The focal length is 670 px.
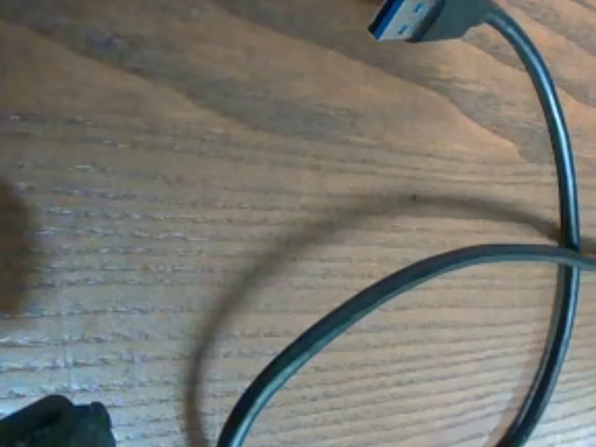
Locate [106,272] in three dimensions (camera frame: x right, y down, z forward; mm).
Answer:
(-33, 9, 128)

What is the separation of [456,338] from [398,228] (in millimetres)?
39

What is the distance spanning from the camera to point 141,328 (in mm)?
133

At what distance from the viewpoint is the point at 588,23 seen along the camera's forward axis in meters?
0.186

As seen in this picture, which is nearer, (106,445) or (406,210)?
(106,445)

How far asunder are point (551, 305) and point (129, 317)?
127 mm

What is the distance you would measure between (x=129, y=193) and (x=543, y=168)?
0.116 m

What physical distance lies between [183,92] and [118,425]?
0.063m

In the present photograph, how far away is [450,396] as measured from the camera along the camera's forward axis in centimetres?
18.0

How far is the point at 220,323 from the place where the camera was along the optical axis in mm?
141

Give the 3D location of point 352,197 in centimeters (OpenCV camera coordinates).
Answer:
(1.3, -0.6, 15.3)

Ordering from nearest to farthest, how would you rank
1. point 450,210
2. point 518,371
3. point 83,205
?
point 83,205
point 450,210
point 518,371

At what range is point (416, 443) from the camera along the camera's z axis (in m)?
0.176

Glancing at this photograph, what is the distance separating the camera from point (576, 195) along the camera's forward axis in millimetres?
191

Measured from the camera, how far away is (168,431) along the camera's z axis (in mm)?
139

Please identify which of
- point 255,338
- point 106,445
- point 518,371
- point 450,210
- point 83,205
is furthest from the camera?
point 518,371

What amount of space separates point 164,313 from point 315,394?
0.139 ft

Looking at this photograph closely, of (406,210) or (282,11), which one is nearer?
(282,11)

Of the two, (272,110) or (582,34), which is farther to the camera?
(582,34)

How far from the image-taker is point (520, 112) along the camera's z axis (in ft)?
0.579

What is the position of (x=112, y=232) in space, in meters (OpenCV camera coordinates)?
(-0.032, 0.002, 0.127)

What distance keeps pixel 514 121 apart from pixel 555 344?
72mm

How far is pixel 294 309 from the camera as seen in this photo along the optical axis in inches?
5.89
